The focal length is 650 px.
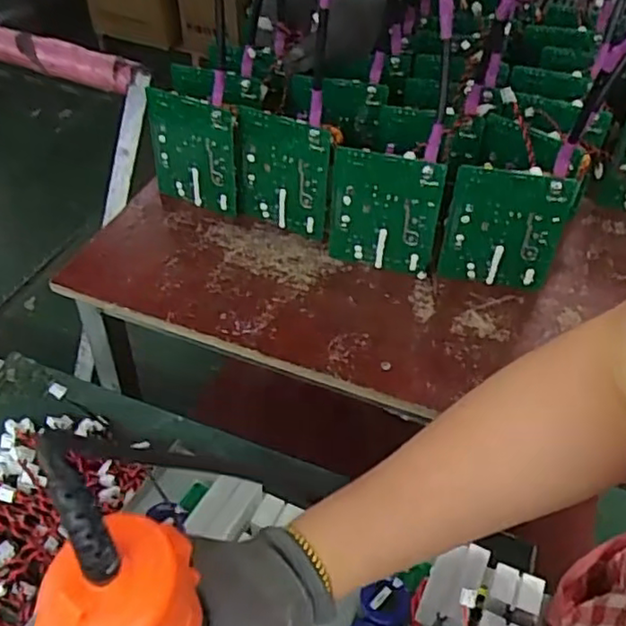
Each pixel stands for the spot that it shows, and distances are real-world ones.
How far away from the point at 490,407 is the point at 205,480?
30.3 centimetres

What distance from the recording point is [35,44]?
992 millimetres

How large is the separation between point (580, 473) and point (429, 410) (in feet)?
1.053

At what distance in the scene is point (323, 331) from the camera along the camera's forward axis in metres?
0.715

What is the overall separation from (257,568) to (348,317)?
0.458 meters

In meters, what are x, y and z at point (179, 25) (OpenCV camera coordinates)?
(-0.463, -0.998, 2.269)

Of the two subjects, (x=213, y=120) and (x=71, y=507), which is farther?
(x=213, y=120)

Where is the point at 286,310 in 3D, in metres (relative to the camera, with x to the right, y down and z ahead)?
(-0.030, -0.003, 0.734)

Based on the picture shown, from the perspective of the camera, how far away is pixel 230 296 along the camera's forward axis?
743 mm

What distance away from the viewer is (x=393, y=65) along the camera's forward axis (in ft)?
2.811

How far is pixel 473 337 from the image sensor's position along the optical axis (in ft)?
2.355

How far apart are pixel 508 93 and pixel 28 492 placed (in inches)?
26.11

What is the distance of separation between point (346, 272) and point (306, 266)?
49mm

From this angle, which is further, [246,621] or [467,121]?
[467,121]

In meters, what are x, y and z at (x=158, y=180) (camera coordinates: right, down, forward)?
(-0.201, -0.172, 0.850)

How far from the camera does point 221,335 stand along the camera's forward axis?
0.708m

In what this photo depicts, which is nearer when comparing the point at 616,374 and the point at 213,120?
the point at 616,374

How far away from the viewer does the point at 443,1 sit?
23.66 inches

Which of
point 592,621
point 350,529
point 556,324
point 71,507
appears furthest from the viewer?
point 556,324

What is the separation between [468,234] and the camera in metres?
0.733

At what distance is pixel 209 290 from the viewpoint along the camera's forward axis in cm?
74.7

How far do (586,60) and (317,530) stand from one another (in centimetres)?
81.8

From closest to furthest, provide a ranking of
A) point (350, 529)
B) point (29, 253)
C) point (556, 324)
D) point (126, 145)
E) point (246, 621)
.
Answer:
point (246, 621) → point (350, 529) → point (556, 324) → point (126, 145) → point (29, 253)
